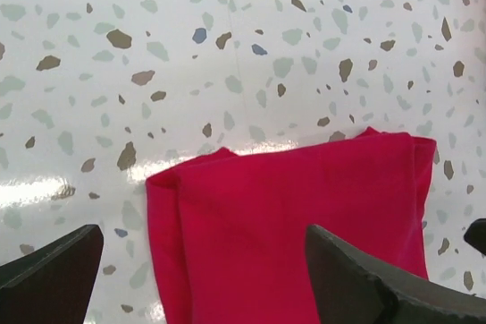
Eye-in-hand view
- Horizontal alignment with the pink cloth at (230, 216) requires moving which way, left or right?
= right
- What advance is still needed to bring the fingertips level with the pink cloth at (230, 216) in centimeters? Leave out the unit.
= 7.9
